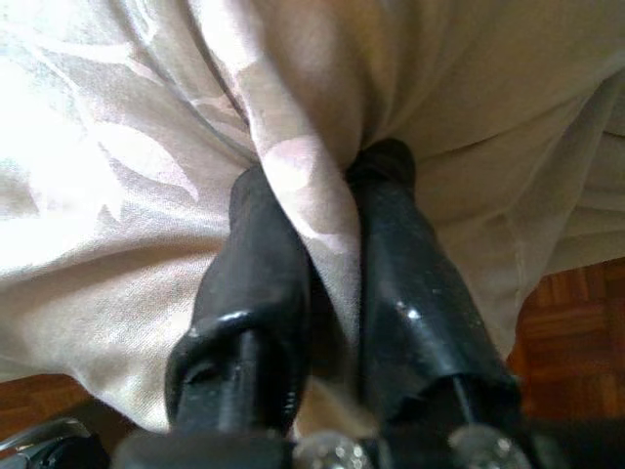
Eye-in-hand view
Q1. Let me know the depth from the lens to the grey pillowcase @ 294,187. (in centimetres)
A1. About 5.9 centimetres.

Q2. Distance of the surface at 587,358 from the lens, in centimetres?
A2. About 87.3 centimetres.

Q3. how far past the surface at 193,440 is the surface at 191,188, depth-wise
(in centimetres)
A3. About 3.4 centimetres.

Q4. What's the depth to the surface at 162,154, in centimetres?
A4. About 8.7 centimetres.

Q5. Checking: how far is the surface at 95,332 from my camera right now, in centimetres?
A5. About 9.8 centimetres.

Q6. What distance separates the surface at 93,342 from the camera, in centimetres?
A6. About 9.9 centimetres.

